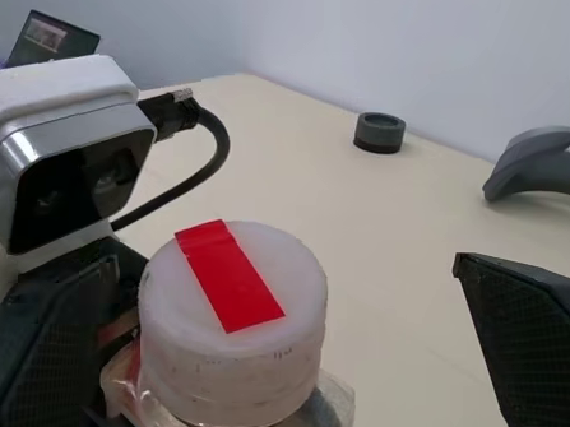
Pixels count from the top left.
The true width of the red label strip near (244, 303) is one centimetre.
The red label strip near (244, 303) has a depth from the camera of ten centimetres.
